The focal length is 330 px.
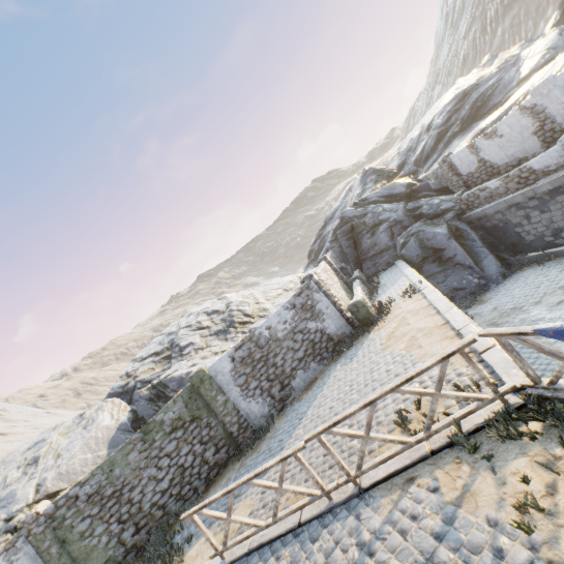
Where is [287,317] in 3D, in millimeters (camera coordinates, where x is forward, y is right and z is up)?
(13462, 180, -1387)

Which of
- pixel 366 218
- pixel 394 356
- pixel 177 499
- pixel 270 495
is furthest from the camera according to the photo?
pixel 366 218

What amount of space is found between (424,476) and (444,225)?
16.2 m

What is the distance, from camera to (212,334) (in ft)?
66.6

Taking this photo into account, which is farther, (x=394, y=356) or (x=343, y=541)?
(x=394, y=356)

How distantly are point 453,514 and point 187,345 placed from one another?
16.9 metres

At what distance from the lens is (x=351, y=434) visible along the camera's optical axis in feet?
19.9

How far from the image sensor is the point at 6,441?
3959cm

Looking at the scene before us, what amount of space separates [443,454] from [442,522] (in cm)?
112

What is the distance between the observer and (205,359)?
15.5 m

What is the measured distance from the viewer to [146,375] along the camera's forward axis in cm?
1910

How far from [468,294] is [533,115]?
8.43 m

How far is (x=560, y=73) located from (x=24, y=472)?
25.7 metres

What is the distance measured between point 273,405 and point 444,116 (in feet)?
88.3

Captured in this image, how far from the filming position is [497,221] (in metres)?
17.1

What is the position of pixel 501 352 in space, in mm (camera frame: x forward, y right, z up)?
(6426, 4071, -1292)

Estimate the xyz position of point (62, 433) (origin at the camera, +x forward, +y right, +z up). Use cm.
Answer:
(1518, -1014, -693)

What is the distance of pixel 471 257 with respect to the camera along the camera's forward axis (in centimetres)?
1786

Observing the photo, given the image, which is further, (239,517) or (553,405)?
(239,517)

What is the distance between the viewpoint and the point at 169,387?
1447 centimetres

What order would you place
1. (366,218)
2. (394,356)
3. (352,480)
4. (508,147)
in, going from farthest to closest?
(366,218), (508,147), (394,356), (352,480)

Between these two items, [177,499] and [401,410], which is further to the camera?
[177,499]

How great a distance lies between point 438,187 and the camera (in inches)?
824
